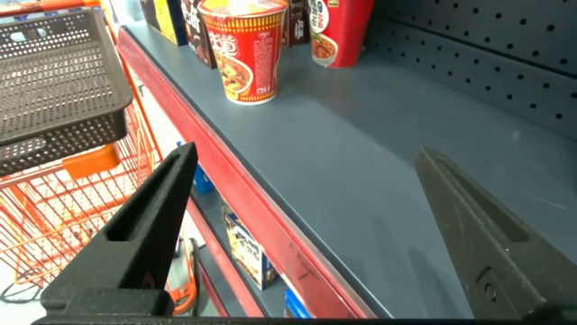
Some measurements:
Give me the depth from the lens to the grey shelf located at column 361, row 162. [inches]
The depth is 12.0 inches.
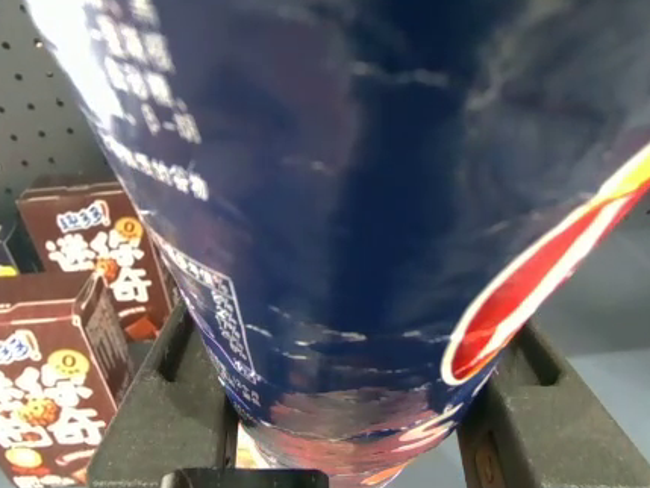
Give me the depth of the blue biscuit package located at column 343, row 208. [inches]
The depth is 1.5 inches.
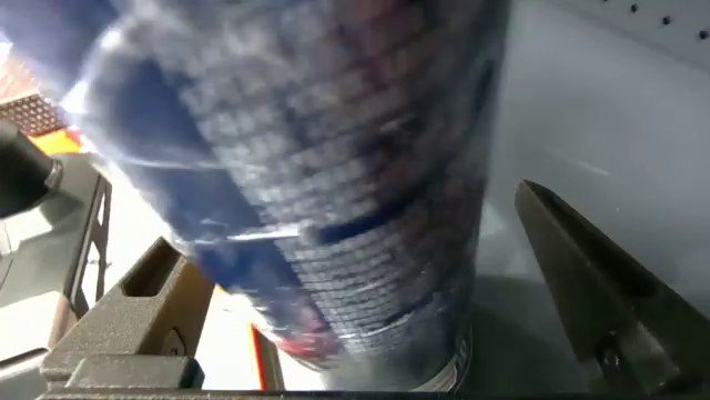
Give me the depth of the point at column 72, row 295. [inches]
The depth is 12.3 inches.
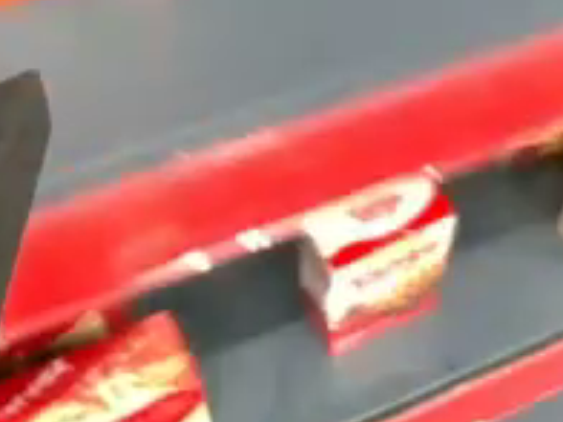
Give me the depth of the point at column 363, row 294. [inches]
The depth is 26.8 inches.
